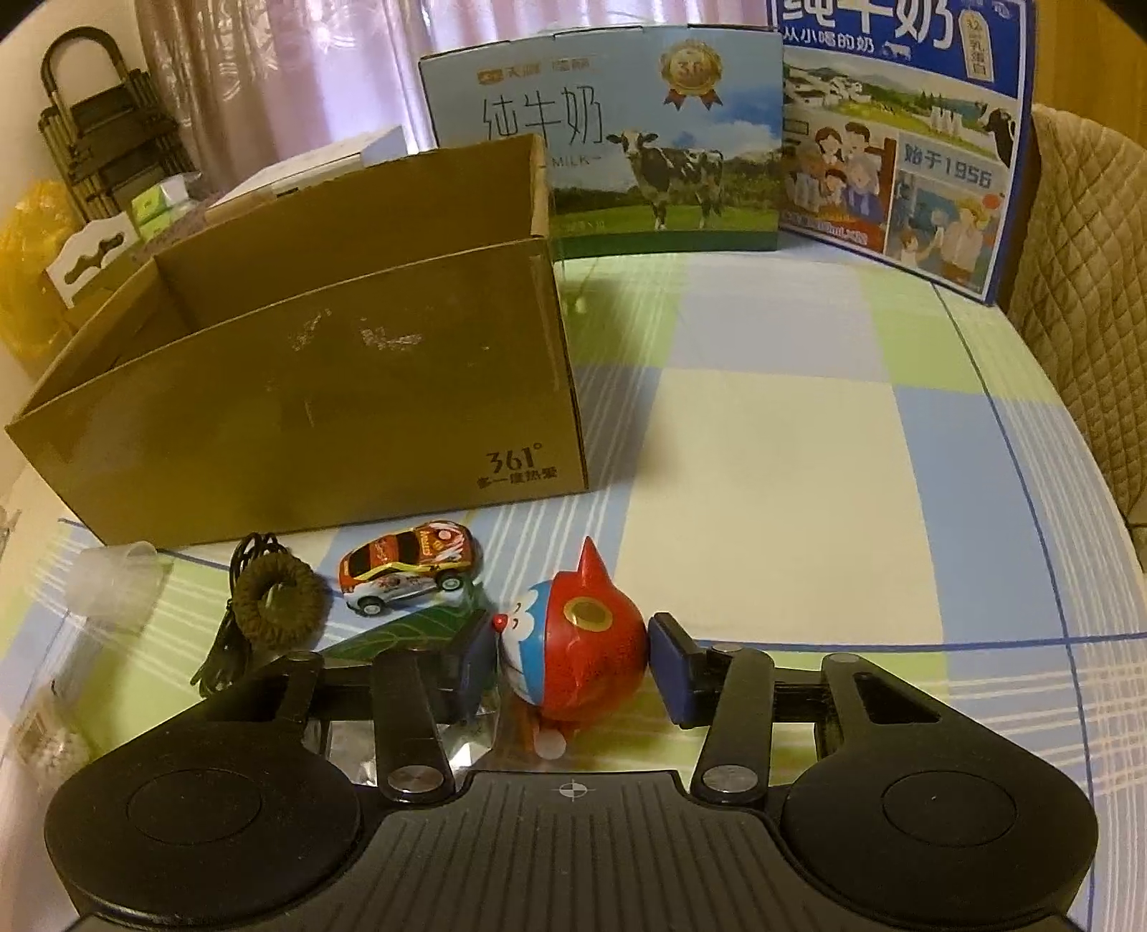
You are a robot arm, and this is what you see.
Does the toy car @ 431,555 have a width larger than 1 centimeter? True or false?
true
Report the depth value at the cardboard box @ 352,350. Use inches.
7.1
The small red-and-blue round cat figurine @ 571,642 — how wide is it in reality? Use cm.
3.7
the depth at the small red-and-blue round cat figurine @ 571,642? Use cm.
12.3
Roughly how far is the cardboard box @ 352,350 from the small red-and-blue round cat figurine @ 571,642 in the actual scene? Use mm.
133
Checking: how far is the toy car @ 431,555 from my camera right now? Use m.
0.222
